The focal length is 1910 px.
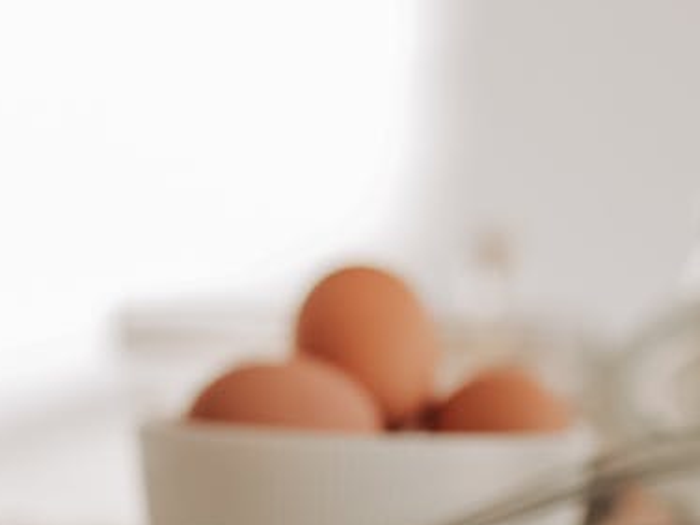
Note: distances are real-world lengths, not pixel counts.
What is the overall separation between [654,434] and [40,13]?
2.10 metres

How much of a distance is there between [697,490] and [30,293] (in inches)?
82.4

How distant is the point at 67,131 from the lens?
2.74m

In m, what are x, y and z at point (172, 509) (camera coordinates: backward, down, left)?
(-0.68, 0.09, 0.06)

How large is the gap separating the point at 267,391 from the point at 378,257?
2103 mm

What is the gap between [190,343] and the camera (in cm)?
92

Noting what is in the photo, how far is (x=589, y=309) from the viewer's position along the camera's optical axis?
2.73m

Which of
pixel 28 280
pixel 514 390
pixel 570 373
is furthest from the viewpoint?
pixel 28 280

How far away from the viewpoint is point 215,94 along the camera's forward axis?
275 cm

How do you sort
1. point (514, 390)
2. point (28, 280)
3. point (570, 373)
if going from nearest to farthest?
1. point (514, 390)
2. point (570, 373)
3. point (28, 280)

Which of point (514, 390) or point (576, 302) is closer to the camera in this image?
point (514, 390)

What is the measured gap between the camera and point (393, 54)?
279cm

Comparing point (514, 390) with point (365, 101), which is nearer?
point (514, 390)

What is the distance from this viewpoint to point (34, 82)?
8.98ft

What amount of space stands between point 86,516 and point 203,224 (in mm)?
447

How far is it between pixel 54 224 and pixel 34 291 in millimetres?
97

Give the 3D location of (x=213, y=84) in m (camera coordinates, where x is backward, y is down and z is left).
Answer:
(-2.76, -0.25, 0.19)

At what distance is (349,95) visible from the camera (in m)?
2.77

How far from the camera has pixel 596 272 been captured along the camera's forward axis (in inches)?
108

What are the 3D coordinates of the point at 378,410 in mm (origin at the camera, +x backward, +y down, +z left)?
(-706, 54, -11)

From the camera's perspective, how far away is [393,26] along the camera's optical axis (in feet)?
9.15

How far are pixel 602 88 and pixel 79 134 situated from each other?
75 cm

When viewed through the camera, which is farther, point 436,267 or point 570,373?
point 436,267
